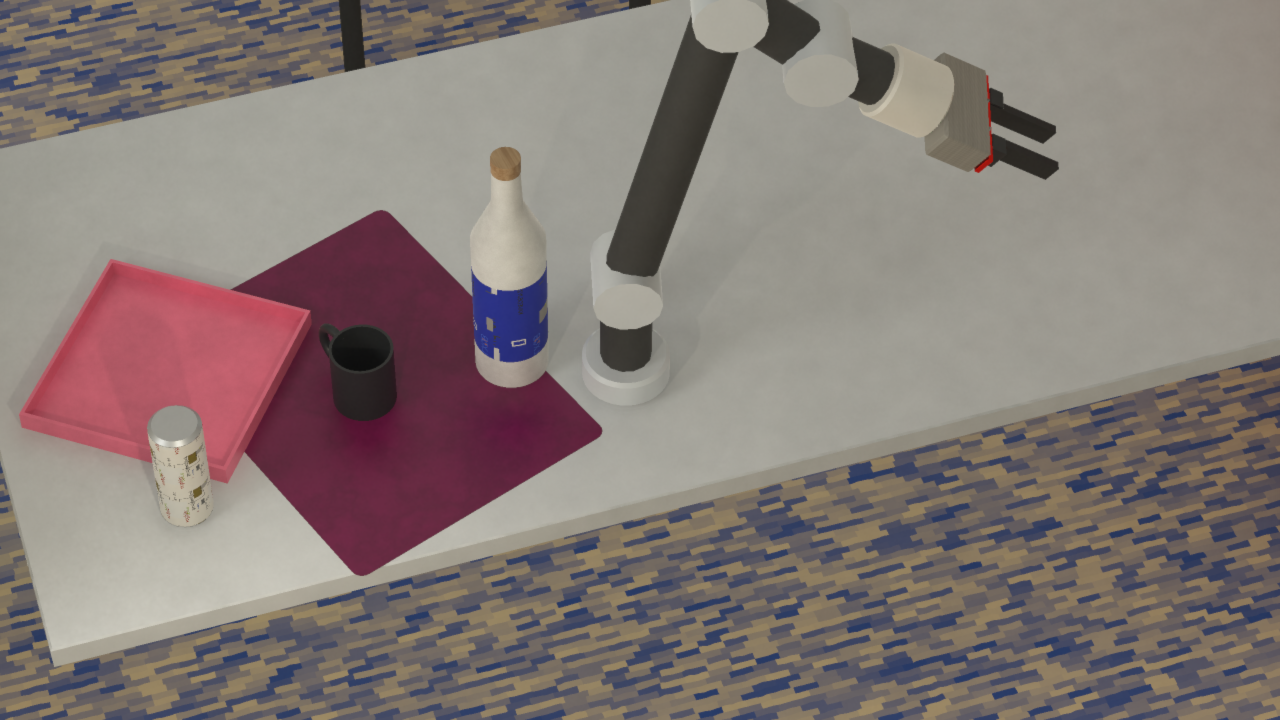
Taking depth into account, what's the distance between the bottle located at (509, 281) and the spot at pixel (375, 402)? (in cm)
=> It's about 20 centimeters.
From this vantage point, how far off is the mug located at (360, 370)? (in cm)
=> The camera is 347 centimeters from the mug located at (360, 370).
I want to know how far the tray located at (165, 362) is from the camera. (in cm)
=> 348 centimeters, roughly.
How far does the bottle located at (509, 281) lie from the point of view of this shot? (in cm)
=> Close to 335 centimeters.
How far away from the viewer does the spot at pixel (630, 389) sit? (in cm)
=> Roughly 343 centimeters.
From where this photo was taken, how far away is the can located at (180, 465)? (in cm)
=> Maybe 327 centimeters.
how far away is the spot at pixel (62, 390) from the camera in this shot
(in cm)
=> Its depth is about 346 centimeters.
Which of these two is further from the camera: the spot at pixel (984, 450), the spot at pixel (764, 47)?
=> Looks like the spot at pixel (984, 450).
